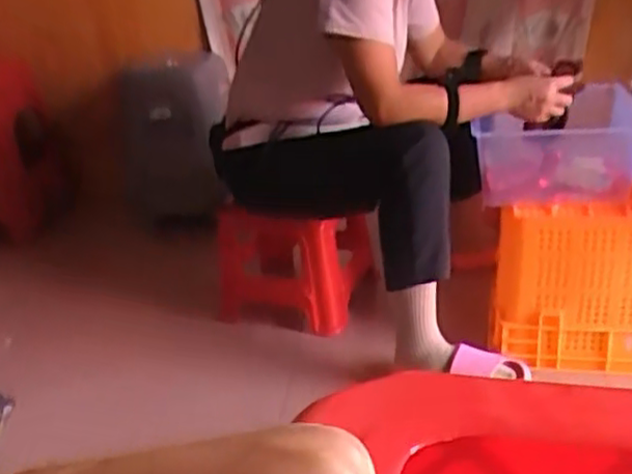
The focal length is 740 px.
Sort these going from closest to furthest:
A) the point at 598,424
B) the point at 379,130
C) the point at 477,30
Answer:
1. the point at 598,424
2. the point at 379,130
3. the point at 477,30

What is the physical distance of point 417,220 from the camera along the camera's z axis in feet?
4.043

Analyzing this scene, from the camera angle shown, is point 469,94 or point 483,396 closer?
point 483,396

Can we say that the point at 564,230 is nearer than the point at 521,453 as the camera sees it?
No

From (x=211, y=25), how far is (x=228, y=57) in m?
0.111

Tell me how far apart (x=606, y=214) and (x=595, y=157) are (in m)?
0.104

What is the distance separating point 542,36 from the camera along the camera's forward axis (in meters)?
2.071

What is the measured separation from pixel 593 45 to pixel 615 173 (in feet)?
2.914

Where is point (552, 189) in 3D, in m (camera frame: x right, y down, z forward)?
(0.426, -0.084, 1.338)

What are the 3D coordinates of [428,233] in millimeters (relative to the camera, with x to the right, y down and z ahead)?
(184, -4, 1216)

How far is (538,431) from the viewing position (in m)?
0.277

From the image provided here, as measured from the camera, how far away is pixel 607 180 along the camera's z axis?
4.359ft

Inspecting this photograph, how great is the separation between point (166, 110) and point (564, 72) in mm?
1156

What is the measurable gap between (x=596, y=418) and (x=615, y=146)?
1.116 m

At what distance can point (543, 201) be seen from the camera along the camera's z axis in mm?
1354

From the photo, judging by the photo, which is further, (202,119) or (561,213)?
(202,119)

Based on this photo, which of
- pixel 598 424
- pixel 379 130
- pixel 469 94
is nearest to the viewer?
pixel 598 424

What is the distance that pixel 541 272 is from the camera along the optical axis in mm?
1343

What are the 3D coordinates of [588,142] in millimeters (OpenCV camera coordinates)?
(471, -161, 1286)

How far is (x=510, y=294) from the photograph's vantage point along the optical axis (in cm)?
142.9

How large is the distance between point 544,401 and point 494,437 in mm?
26

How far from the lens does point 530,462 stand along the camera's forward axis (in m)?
0.284

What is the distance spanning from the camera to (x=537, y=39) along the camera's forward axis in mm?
2086
